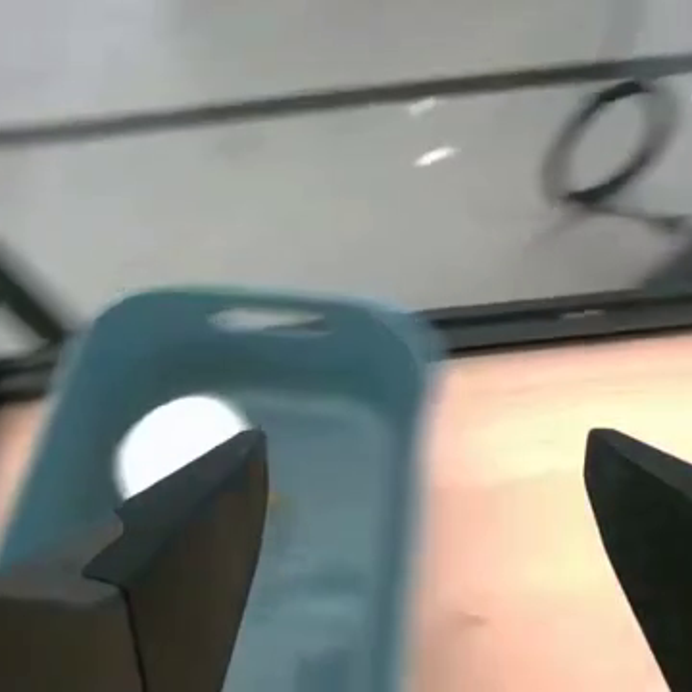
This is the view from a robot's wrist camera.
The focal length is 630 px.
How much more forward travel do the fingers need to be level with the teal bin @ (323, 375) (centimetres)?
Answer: 17.5 centimetres in the pointing direction.
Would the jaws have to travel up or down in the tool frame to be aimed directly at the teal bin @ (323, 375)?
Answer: Go down.
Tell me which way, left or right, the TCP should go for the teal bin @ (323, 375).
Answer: Left, that's it.
